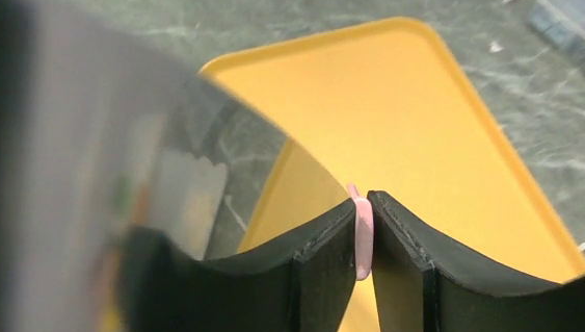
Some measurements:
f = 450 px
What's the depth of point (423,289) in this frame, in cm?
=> About 7.8 cm
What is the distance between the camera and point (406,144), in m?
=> About 0.353 m
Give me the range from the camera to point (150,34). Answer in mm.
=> About 403 mm
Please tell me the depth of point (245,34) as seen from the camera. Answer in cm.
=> About 40.7 cm
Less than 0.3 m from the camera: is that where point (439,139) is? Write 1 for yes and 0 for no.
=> 0
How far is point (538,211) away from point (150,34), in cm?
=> About 35.2 cm
